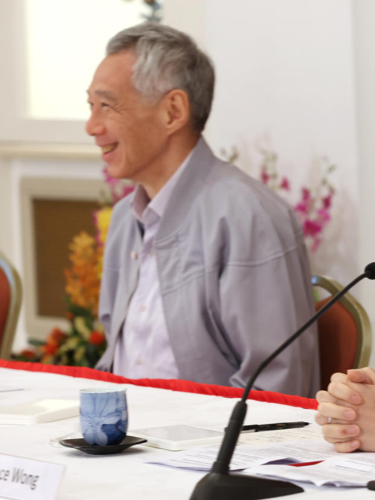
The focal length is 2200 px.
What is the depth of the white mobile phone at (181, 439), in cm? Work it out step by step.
Edge pixels: (129, 434), (223, 434)
Physical size parallel to the image plane: about 12.1 cm
Apparent size = 223 - 129 = 94 px
Depth = focal length * physical size / apparent size = 2200 * 12.1 / 94 = 283.2 cm
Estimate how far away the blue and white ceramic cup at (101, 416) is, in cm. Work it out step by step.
Edge pixels: (103, 387), (103, 446)
Physical size parallel to the image plane: about 7.3 cm
Apparent size = 446 - 387 = 59 px
Depth = focal length * physical size / apparent size = 2200 * 7.3 / 59 = 272.2 cm
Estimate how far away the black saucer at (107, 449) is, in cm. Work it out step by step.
Edge pixels: (61, 444), (147, 440)
Physical size parallel to the image plane: about 10.7 cm
Apparent size = sqrt((147 - 61)^2 + (444 - 440)^2) = 86 px
Depth = focal length * physical size / apparent size = 2200 * 10.7 / 86 = 273.7 cm
